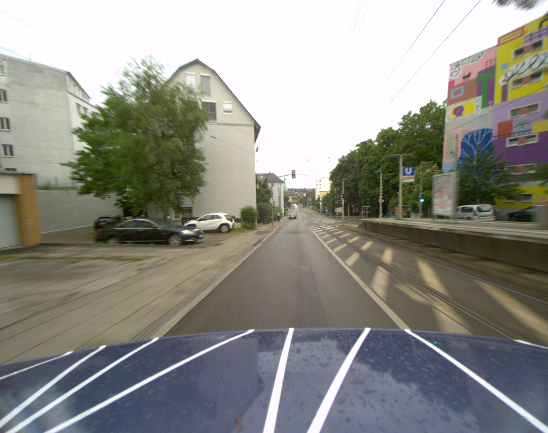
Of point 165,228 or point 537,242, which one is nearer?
point 537,242

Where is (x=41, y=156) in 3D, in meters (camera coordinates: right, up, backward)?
(-32.29, 8.34, -34.28)

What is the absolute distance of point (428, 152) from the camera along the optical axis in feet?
119

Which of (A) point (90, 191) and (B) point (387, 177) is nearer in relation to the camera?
(A) point (90, 191)

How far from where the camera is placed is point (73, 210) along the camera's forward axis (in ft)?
85.4

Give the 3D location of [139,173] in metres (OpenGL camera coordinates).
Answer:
(-8.95, 2.92, -16.00)

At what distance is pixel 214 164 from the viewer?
24456mm

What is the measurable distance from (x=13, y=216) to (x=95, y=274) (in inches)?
313

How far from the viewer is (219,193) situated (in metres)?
24.8

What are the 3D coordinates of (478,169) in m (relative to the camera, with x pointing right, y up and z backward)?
(18.77, 4.28, -19.13)

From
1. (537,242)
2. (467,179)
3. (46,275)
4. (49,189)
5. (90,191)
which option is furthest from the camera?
(49,189)

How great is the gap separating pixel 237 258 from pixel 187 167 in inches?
524

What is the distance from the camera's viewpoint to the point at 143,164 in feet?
54.3

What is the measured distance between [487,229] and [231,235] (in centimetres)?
1432

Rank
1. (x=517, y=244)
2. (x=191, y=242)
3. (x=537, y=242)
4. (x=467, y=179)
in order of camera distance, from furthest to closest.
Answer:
(x=467, y=179)
(x=191, y=242)
(x=517, y=244)
(x=537, y=242)

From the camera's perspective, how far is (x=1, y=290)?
5468 millimetres

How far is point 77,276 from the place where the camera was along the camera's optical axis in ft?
20.6

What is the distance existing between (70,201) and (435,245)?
3255 cm

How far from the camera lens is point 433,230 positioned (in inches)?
319

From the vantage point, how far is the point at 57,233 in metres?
23.2

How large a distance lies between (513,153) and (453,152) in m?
5.36

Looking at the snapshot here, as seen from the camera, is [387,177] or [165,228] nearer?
[165,228]

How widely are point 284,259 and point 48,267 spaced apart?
7.13 meters
